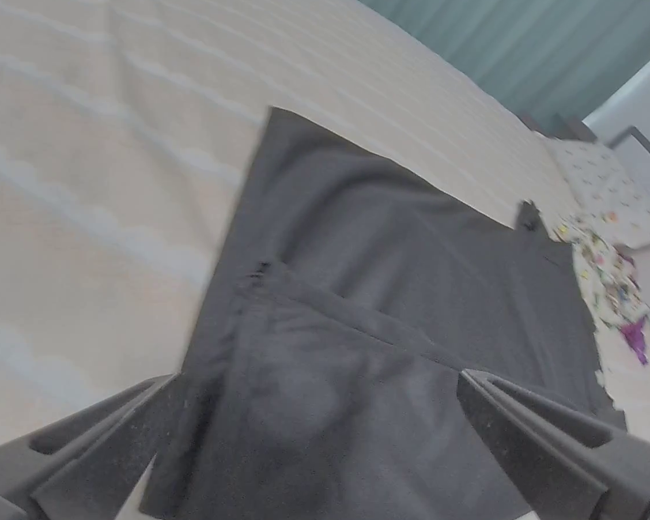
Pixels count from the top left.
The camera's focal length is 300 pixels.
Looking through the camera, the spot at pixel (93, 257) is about 0.127 m away.
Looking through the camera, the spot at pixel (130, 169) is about 0.158 m away.
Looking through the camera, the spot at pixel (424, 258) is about 0.250 m away.
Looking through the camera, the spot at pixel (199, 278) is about 0.153 m away.
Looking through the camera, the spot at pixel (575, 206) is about 0.905 m away.
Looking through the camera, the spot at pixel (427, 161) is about 0.370 m away.
